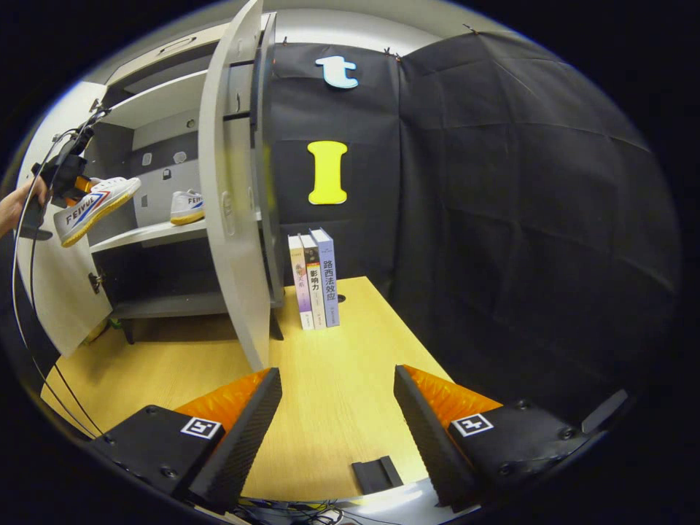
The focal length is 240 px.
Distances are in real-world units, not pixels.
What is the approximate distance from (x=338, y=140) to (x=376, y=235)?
505mm

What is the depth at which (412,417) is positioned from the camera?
0.308 ft

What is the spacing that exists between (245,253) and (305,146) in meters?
0.711

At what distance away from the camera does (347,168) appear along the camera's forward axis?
2.900ft

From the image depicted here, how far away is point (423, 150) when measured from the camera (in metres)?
0.826

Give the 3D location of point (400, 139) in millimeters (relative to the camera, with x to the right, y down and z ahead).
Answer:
(243, -640, 919)

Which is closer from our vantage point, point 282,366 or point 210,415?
point 210,415

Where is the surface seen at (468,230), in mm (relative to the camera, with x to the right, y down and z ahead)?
(406, -124, 719)

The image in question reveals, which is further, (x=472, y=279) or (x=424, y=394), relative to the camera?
(x=472, y=279)

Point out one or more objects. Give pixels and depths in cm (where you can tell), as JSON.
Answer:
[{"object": "wooden table", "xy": [334, 407], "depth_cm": 34.6}, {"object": "small dark block", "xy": [378, 474]}, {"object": "black cloth wall", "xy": [523, 219], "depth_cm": 51.9}]

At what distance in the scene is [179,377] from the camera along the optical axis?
0.360m

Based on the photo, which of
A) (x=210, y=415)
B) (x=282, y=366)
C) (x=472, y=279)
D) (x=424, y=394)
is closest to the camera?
(x=210, y=415)

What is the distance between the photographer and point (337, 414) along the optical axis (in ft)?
1.088

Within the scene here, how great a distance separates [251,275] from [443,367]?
936 millimetres

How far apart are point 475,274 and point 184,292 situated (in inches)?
35.18

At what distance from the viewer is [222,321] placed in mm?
591

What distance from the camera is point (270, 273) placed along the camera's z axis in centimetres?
46.9

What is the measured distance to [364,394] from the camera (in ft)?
1.241
